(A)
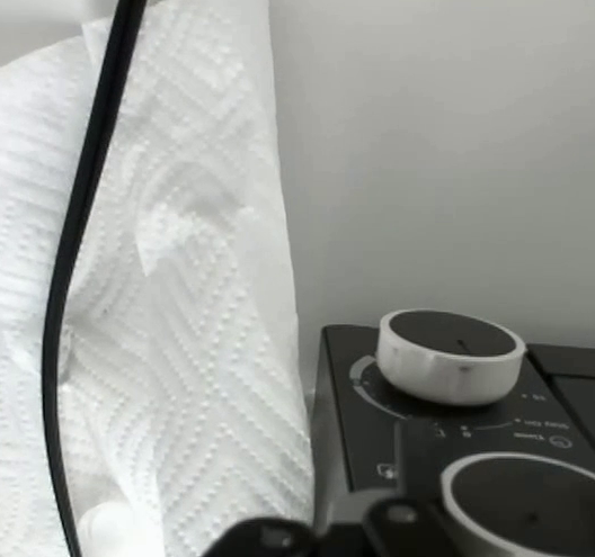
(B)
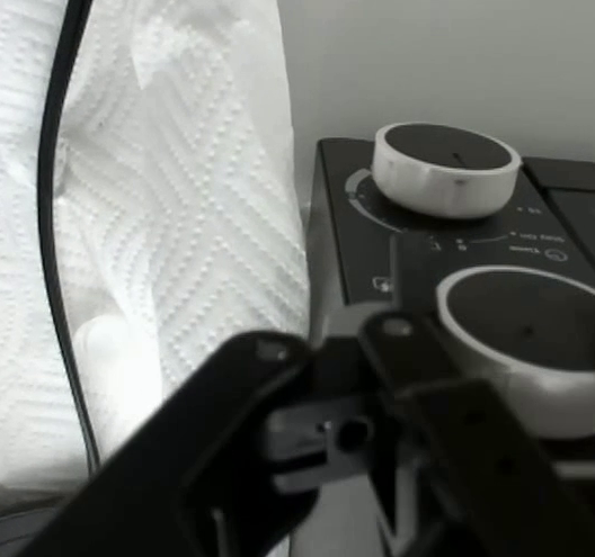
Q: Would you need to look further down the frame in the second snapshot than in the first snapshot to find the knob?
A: no
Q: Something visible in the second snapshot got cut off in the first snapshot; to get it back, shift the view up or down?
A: down
